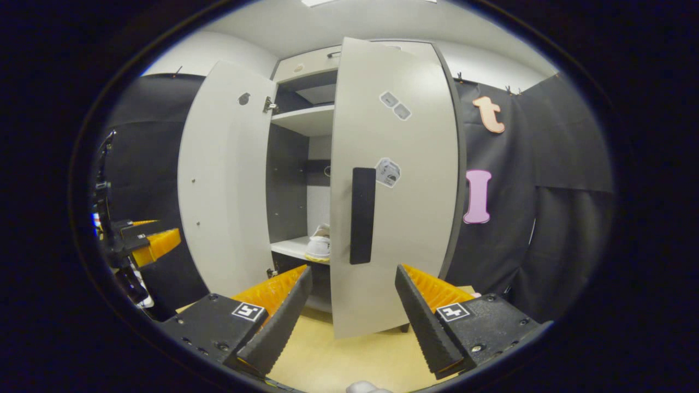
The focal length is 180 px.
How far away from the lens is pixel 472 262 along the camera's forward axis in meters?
0.779

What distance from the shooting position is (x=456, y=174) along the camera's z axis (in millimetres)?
301

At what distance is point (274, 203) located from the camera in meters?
0.519

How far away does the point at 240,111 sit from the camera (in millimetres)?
309

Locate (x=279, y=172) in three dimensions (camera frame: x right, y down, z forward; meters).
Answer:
(-0.232, -0.105, 0.523)

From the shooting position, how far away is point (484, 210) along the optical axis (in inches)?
29.05

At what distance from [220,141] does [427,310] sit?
0.449 meters

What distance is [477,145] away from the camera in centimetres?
71.3

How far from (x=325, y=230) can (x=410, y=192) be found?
0.297 metres

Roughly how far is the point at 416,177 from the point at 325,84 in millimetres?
463

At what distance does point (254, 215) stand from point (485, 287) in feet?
4.366

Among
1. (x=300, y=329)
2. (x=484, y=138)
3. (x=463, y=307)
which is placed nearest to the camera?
(x=463, y=307)

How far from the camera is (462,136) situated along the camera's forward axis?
285 millimetres

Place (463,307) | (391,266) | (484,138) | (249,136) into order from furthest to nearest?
(484,138)
(249,136)
(391,266)
(463,307)

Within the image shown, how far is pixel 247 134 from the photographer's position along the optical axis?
0.356 m

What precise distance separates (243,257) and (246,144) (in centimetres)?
33.1

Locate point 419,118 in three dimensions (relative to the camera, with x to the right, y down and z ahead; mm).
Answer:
(130, -179, 284)

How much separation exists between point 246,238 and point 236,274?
0.119m

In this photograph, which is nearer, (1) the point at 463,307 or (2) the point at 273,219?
(1) the point at 463,307

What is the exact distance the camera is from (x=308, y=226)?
0.752 meters

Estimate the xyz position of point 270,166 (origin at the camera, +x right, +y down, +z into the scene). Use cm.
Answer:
(-24.3, -11.6, 47.4)

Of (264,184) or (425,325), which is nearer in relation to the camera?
(425,325)

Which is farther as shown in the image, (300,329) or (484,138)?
(484,138)
